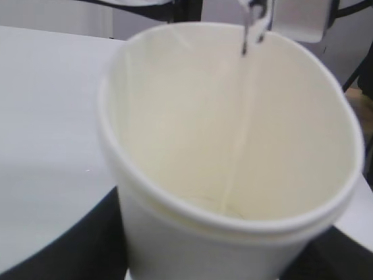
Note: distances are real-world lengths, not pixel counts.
The point at <318, 164> and the point at <347, 279> are 3 centimeters apart.
From the lens, the point at <357, 234> is about 30 centimeters away.
The range from the camera to the point at <269, 136> is 11 centimeters.
When the point at <347, 279> and the point at <25, 84> are compared by camera distance, the farther is the point at <25, 84>.
Of the point at <12, 40> and the point at <318, 164>, the one sitting further away is the point at <12, 40>.
Measured from the camera, the point at <31, 183> is 30 centimeters away.
The straight-line distance between the point at <25, 84> and the point at <31, 183> is 18 centimeters.
